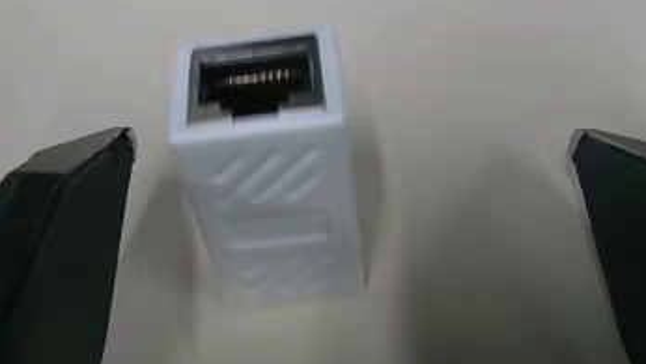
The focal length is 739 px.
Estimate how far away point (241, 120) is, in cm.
8.6
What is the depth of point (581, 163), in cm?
10.2
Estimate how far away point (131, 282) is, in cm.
10.1
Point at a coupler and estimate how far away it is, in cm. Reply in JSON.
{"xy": [265, 161], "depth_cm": 8.4}
